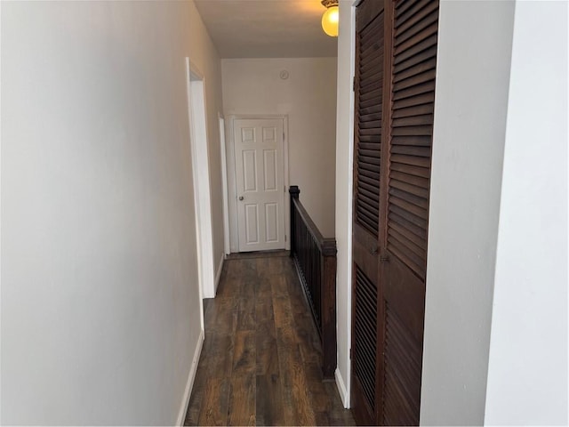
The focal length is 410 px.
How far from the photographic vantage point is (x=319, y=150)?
579cm

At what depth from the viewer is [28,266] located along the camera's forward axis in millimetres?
816

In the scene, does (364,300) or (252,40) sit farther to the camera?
(252,40)

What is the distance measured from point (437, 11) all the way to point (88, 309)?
1.23m

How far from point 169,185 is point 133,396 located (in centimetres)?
111

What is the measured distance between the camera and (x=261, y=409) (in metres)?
2.43

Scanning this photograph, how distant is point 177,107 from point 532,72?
218 centimetres

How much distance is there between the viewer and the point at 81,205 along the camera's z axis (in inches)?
42.8

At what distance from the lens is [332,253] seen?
2498mm

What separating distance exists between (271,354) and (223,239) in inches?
104

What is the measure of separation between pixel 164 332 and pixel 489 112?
5.66 ft

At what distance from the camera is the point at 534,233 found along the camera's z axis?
70 cm

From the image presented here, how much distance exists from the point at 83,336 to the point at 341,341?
5.63 ft

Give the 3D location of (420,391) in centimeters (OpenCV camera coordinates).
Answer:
(44, 58, 134)

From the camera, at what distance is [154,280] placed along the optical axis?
6.05ft

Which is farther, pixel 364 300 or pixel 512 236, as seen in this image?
pixel 364 300

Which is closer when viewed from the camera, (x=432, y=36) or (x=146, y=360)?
(x=432, y=36)

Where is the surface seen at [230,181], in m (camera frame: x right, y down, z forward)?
(-0.73, -0.44, 5.63)

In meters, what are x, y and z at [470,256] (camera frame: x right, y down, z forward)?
(0.39, 0.09, 0.87)

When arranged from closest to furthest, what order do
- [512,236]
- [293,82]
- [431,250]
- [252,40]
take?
1. [512,236]
2. [431,250]
3. [252,40]
4. [293,82]

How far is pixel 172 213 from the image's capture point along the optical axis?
2330 millimetres

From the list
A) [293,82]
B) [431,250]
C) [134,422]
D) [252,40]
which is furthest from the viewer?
[293,82]

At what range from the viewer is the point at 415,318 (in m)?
1.34
